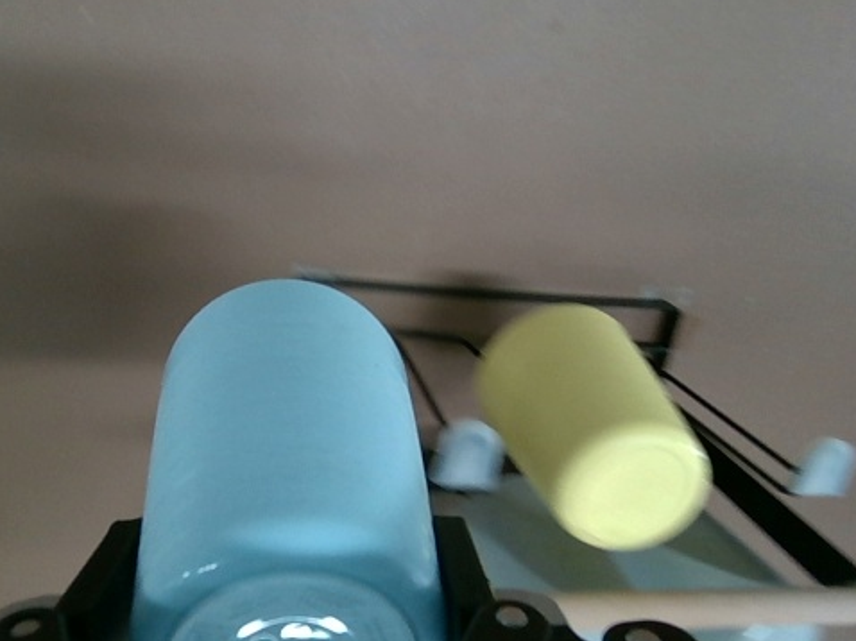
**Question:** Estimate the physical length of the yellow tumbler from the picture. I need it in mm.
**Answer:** 105 mm, roughly.

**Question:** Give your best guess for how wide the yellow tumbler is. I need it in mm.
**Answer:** Approximately 64 mm.

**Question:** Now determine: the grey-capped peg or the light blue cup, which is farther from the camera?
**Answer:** The grey-capped peg is further away.

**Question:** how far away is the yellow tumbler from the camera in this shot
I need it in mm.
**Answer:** That's 252 mm.

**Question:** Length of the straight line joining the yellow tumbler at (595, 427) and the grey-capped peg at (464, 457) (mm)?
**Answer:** Around 61 mm.

